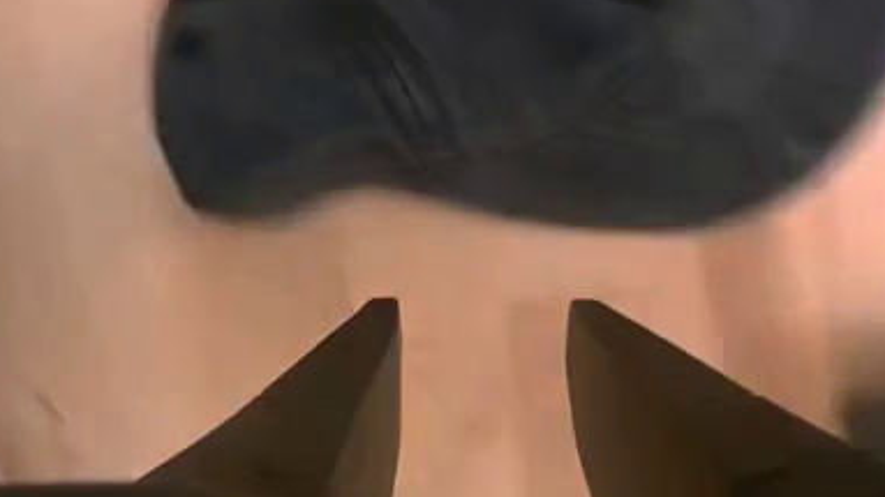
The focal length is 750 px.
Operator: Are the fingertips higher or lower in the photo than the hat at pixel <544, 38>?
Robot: Lower.
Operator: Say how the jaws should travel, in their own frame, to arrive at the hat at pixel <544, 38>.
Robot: Right: 0.7in, up: 1.2in, forward: 3.2in.
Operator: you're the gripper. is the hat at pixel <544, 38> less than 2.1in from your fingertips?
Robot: Nope.
